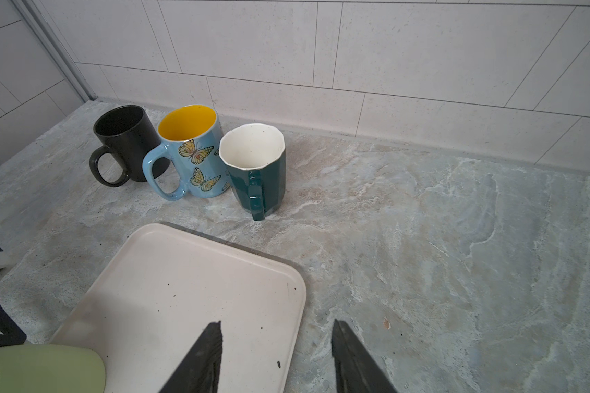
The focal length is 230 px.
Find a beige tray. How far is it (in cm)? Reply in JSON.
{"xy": [177, 282], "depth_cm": 30.9}
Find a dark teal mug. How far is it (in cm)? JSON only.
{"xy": [252, 146], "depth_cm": 32.5}
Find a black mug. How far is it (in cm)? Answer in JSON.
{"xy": [126, 133], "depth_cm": 35.5}
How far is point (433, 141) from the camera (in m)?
0.446
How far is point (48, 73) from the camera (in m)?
0.580
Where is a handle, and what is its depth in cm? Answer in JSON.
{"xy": [104, 149], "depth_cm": 36.1}
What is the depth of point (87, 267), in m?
0.334
